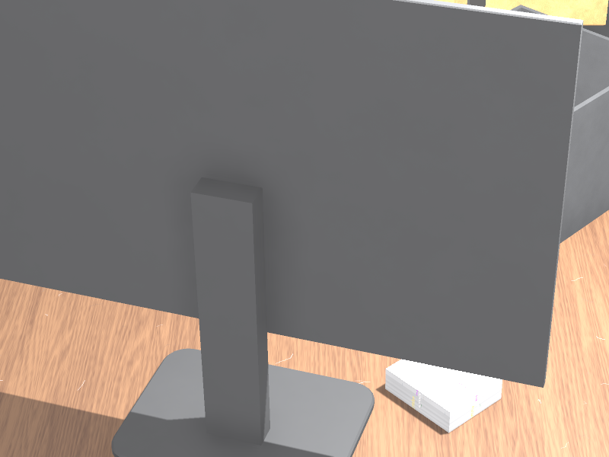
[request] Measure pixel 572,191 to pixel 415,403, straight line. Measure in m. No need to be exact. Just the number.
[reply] 0.3
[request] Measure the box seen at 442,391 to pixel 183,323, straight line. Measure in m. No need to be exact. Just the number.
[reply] 0.3
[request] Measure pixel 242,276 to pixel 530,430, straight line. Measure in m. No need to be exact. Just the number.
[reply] 0.3
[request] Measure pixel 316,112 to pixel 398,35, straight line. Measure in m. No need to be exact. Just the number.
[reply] 0.1
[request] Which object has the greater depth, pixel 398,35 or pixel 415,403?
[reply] pixel 415,403
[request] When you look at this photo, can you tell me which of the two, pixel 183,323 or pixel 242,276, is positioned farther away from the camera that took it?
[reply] pixel 183,323
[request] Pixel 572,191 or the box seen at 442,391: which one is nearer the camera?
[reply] box seen at 442,391
